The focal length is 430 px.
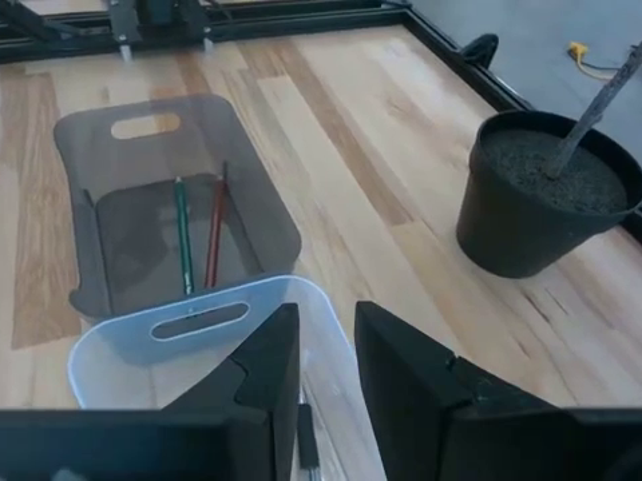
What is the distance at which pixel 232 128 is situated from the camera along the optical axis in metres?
0.361

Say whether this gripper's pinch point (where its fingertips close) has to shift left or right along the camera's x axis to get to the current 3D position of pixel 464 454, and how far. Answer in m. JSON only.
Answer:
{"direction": "right", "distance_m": 0.018}

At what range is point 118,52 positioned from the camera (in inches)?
21.43

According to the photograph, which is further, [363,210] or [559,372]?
[363,210]

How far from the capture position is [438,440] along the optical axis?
2.64 inches

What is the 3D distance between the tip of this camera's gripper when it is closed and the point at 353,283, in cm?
25.1

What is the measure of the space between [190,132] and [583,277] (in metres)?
0.369

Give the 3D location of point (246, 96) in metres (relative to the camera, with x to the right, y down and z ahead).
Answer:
(-0.089, -0.172, 0.515)

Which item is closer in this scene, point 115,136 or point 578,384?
point 578,384

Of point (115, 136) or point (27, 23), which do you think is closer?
point (115, 136)

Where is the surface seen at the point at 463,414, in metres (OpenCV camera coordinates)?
(0.019, 0.023, 0.059)

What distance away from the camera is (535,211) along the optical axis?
1.020 ft

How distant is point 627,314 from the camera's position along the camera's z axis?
375 mm

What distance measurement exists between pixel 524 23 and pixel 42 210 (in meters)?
3.371

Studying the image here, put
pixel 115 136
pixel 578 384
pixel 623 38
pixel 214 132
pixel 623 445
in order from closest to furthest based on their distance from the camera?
pixel 623 445 → pixel 578 384 → pixel 115 136 → pixel 214 132 → pixel 623 38

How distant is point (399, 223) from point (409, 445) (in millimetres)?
341

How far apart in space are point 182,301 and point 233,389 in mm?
183

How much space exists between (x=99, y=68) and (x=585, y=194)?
53.5 cm

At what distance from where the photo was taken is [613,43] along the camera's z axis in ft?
9.393

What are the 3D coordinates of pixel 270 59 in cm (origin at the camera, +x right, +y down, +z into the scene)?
(-6.8, -24.2, 57.7)

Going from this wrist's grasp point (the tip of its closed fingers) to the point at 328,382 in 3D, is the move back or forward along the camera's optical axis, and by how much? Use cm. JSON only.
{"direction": "forward", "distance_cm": 19.2}

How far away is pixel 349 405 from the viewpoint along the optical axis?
0.293 meters

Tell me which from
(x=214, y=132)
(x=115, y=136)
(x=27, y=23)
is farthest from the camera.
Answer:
(x=27, y=23)

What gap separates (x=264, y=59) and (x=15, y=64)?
31.0cm

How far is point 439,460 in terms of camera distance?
67mm

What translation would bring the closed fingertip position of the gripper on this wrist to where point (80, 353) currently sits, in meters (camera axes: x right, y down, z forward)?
(-0.124, 0.039, 0.101)

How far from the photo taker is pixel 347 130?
1.622 feet
